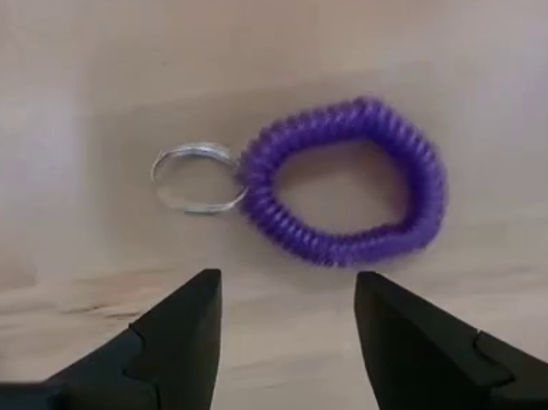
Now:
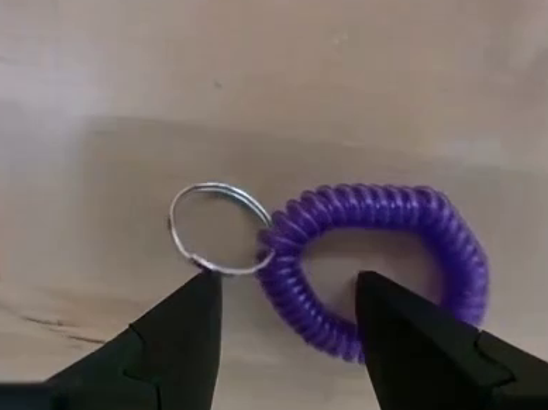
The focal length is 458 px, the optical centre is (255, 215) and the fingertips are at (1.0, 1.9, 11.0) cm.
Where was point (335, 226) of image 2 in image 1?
[293, 151]
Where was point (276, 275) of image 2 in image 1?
[257, 206]
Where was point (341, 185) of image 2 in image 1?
[290, 115]
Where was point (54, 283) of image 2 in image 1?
[82, 273]
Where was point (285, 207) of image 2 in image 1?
[248, 147]
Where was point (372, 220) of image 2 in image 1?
[322, 138]
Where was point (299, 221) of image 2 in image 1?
[262, 156]
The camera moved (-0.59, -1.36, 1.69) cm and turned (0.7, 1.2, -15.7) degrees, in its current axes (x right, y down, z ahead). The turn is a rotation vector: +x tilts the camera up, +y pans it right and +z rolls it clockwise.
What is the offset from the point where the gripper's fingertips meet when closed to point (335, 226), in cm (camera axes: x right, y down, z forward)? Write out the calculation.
In image 1: (293, 151)
Lens distortion: small
With the camera's turn undone = (293, 151) rotated by (-0.7, -1.2, 15.7) degrees = (299, 168)
Disparity in y = 168 - 226 = -58 px
Pixels from centre = 168 - 215 = -47 px
Depth = (focal length × move down - pixels from centre × move ahead) / disparity = (458 × (-1.36) - (-47) × 1.69) / (-58) = (-622.88 - (-79.43)) / (-58) = -543.45 / (-58) = 9.4 cm
Right of the camera = (x - centre x) × depth / focal length = (335 - 255) × 9.4 / 458 = 1.6 cm
Down from the camera = (y - centre y) × depth / focal length = (226 - 215) × 9.4 / 458 = 0.2 cm
Offset = (right, down, depth) - fingertips = (1.6, 0.2, 9.4) - (1.0, 1.9, 11.0) = (0.6, -1.7, -1.6) cm
Between the fingers? no
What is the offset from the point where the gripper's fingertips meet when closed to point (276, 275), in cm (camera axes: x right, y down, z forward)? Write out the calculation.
In image 1: (257, 206)
Lens distortion: small
With the camera's turn undone = (257, 206) rotated by (-0.7, -1.2, 15.7) degrees = (249, 211)
Disparity in y = 211 - 275 = -64 px
Pixels from centre = 211 - 215 = -4 px
Depth = (focal length × move down - pixels from centre × move ahead) / disparity = (458 × (-1.36) - (-4) × 1.69) / (-64) = (-622.88 - (-6.76)) / (-64) = -616.12 / (-64) = 9.6 cm
Right of the camera = (x - centre x) × depth / focal length = (276 - 255) × 9.6 / 458 = 0.4 cm
Down from the camera = (y - centre y) × depth / focal length = (275 - 215) × 9.6 / 458 = 1.3 cm
Offset = (right, down, depth) - fingertips = (0.4, 1.3, 9.6) - (1.0, 1.9, 11.0) = (-0.6, -0.6, -1.4) cm
Between the fingers? maybe
